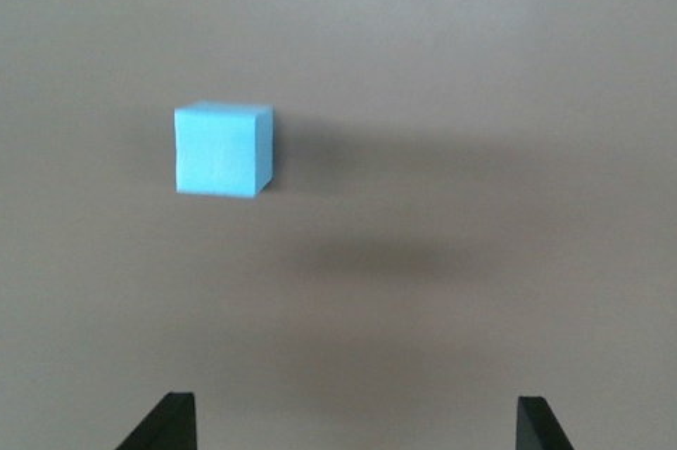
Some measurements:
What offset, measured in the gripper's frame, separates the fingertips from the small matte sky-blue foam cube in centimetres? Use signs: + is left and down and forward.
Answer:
[11.5, -8.4, 24.9]
